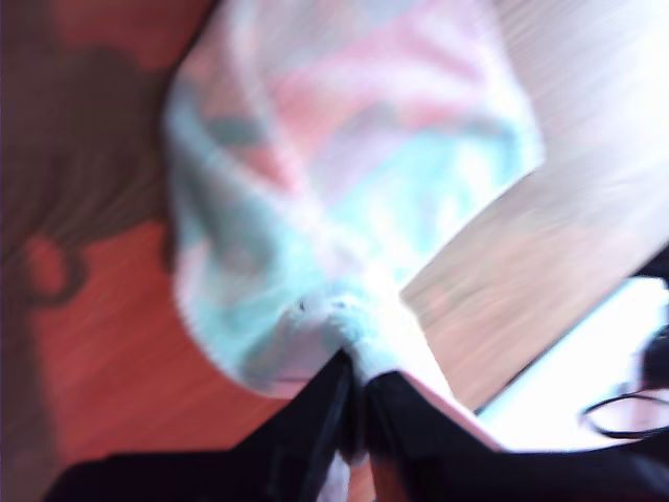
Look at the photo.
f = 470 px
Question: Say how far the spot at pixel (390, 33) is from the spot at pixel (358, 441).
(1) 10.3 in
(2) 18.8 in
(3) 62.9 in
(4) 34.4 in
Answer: (1)

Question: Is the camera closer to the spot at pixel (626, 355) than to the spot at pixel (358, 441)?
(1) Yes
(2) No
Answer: (2)

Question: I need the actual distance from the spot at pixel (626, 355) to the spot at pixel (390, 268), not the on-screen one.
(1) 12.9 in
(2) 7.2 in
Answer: (1)

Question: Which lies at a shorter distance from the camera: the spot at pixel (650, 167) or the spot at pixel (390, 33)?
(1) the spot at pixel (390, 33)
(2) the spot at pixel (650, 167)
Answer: (1)

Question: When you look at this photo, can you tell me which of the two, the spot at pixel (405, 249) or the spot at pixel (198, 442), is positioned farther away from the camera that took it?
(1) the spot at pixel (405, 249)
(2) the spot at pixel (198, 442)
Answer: (1)

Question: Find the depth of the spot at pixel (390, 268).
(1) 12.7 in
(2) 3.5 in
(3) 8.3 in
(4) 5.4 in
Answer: (1)

